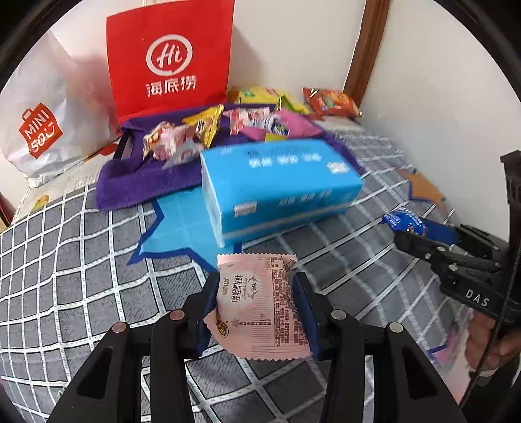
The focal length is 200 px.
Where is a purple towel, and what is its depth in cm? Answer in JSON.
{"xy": [131, 181], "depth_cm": 18.1}
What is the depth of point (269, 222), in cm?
17.9
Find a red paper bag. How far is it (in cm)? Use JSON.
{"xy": [152, 81], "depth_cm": 25.5}
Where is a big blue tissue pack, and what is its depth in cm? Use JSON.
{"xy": [259, 190], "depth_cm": 15.8}
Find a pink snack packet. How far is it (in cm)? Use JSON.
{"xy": [254, 320], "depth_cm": 9.0}
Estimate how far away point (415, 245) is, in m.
0.13
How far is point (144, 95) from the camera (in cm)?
26.8
